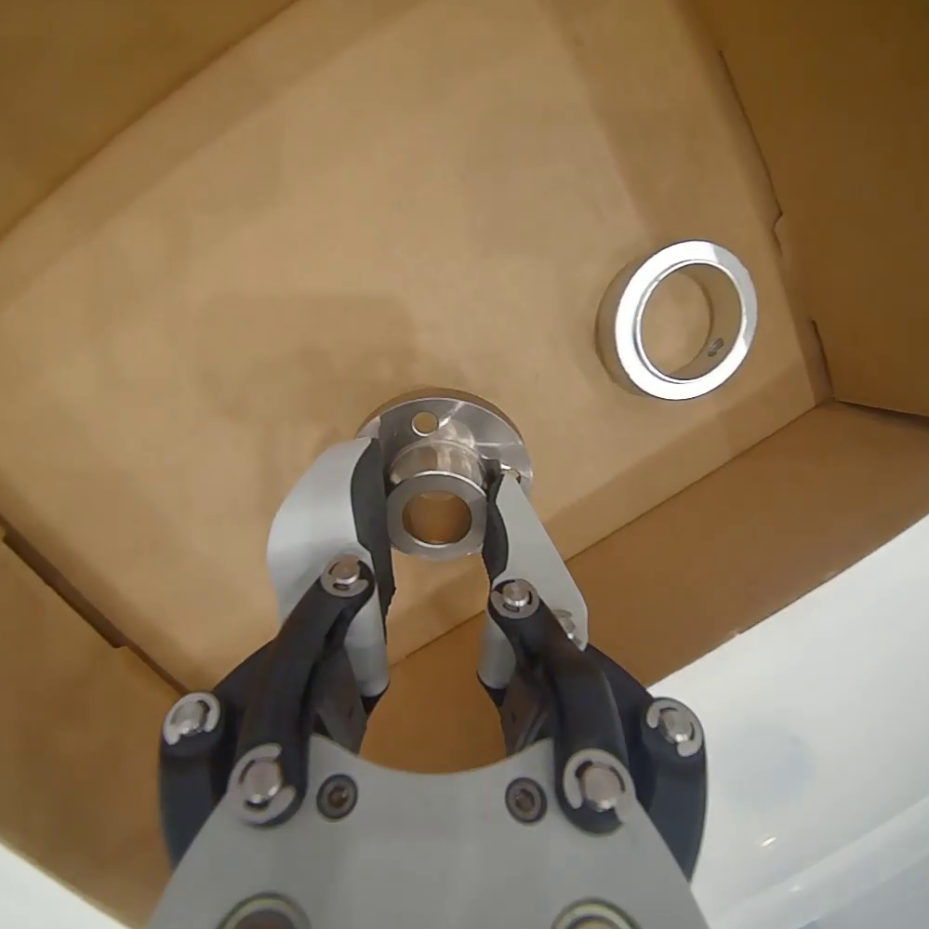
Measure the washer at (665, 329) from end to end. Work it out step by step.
Actual size ≈ 5.2 cm
Opposite edges: (603, 360), (753, 287)
Size in pixels = √((753 − 603)² + (360 − 287)²) = 167 px
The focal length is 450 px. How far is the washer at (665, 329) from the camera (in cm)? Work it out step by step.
Depth = focal length × actual size / size in pixels = 450 × 5.2 / 167 = 14.0 cm
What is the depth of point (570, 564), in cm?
17.7
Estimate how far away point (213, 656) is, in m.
0.177
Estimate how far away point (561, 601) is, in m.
0.095
